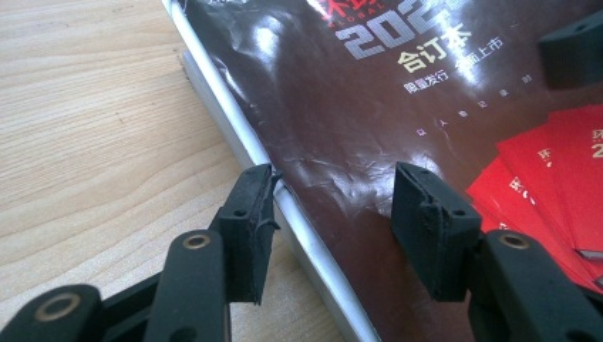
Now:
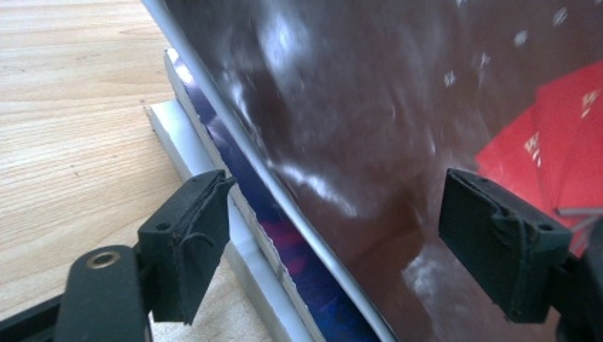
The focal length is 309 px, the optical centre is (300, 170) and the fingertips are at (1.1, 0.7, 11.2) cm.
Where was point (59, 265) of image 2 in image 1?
[113, 200]
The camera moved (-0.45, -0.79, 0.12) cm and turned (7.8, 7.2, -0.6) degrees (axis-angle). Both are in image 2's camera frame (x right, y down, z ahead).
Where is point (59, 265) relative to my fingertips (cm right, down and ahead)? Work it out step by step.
In image 1: (113, 200)
Lens distortion: small
Without the rotation = (113, 200) rotated by (-7.8, -7.2, 0.6) degrees = (49, 246)
Shift in y = 246 - 265 = -19 px
Pixels from centre = 246 - 170 = 76 px
Depth = (focal length * move down - pixels from centre * move ahead) / shift = (309 * (-0.79) - 76 * 0.12) / (-19) = (-244.11 - 9.12) / (-19) = -253.23 / (-19) = 13.3 cm
Right of the camera ≈ -10.5 cm
Down from the camera ≈ 4.2 cm
From the fingertips = (right, down, depth) - fingertips = (-10.5, 4.2, 13.3) - (1.1, 0.7, 11.2) = (-11.6, 3.5, 2.1) cm
Is that point where the fingertips would close? no
